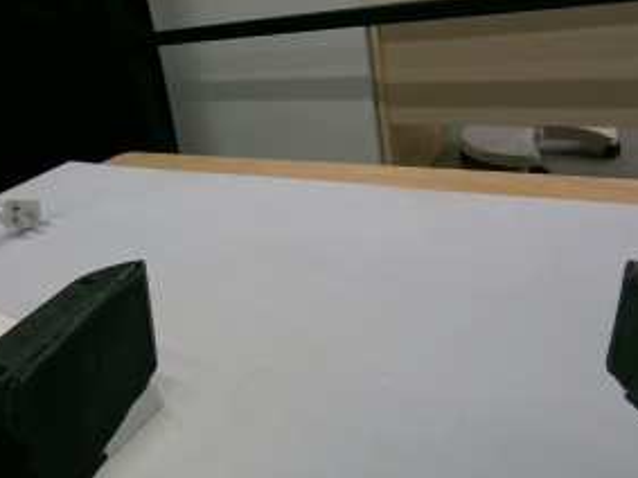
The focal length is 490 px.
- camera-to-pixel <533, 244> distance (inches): 14.2
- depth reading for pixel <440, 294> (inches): 12.9
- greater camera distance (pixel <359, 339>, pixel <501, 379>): pixel <359, 339>
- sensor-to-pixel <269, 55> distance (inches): 63.9
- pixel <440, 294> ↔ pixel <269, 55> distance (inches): 57.7
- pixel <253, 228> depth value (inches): 18.1
